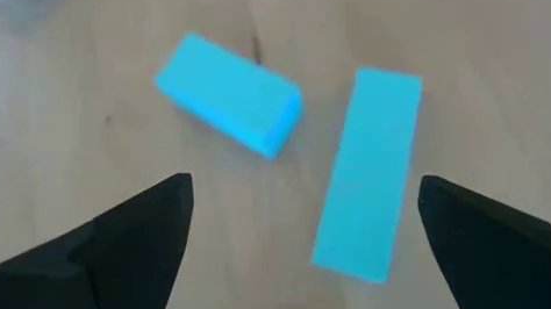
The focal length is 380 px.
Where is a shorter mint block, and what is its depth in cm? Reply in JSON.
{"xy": [229, 94], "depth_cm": 17.7}
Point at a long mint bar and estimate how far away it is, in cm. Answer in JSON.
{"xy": [370, 173], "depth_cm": 16.6}
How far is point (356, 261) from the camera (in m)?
0.16
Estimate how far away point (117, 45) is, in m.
0.23
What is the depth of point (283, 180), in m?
0.19
